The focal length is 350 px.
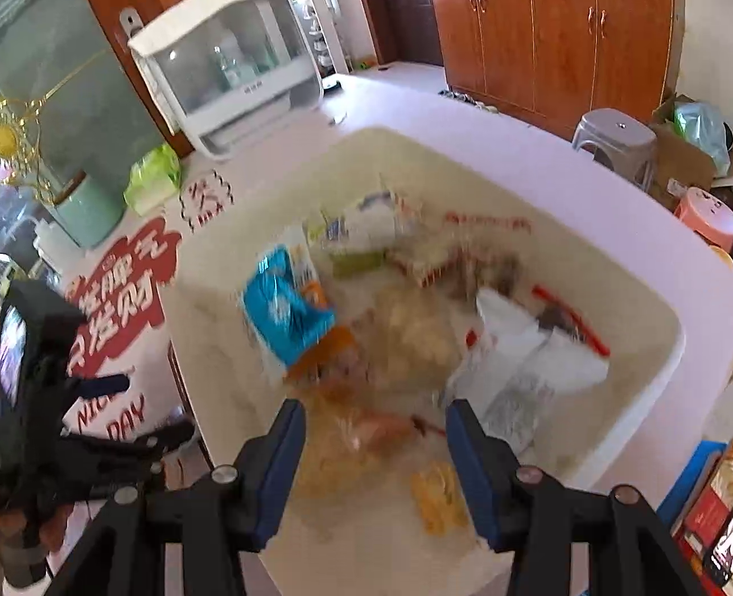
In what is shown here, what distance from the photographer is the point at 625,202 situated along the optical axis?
0.290m

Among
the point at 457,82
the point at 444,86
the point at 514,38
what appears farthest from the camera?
the point at 444,86

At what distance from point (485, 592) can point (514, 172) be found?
39.3 cm

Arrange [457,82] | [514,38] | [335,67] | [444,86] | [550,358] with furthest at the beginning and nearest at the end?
[335,67]
[444,86]
[457,82]
[514,38]
[550,358]

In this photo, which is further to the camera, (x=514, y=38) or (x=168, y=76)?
(x=514, y=38)

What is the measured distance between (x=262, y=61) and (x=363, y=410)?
0.556m

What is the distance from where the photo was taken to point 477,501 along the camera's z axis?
7.7 cm

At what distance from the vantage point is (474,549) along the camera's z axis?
0.164 m

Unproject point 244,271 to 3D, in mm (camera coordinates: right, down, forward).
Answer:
(-118, -27, 321)

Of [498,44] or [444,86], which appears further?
[444,86]

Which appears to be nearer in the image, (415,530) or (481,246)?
(415,530)

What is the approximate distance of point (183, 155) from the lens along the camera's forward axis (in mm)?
623

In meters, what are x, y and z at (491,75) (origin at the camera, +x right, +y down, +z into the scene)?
(0.708, -1.293, 1.617)

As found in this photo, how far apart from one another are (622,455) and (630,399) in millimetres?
45

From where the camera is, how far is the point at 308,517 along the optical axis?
19.2 centimetres

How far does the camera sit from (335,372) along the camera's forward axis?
0.194 m

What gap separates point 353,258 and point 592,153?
4.447ft

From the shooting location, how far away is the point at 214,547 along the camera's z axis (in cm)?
5.1

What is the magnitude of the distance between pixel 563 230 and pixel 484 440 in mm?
152

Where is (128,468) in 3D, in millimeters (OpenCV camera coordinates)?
(-142, 97, 151)

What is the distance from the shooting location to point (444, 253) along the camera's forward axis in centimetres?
26.7

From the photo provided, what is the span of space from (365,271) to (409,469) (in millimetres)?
169

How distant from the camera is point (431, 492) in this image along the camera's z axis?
17.9 cm
